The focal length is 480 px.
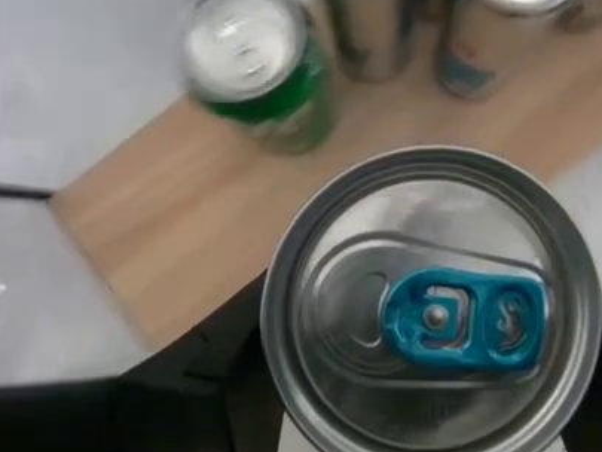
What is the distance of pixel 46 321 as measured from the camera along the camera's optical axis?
0.401 meters

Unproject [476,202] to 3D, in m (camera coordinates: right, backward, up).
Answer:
(0.032, -0.084, 0.004)

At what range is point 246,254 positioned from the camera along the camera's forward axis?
0.331 m

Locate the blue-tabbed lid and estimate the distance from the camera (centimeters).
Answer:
(437,312), 8.2 centimeters

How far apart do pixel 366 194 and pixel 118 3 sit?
391 millimetres

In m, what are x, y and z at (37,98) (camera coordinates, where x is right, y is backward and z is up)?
(-0.206, -0.410, 0.101)

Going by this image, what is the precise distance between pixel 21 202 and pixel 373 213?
1.294ft

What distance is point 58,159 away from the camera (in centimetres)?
40.5

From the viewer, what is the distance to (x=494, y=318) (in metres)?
0.080

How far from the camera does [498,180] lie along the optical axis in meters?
0.082

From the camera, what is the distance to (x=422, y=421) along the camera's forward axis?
8.1 centimetres

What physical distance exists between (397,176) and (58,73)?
15.68 inches

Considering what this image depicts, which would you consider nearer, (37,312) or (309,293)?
(309,293)

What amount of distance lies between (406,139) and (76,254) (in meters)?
0.268

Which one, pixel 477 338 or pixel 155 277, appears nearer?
pixel 477 338

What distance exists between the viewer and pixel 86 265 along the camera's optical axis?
398mm

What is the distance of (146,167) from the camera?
13.52 inches

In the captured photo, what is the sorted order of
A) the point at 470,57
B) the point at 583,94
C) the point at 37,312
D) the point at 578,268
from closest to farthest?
the point at 578,268, the point at 470,57, the point at 583,94, the point at 37,312
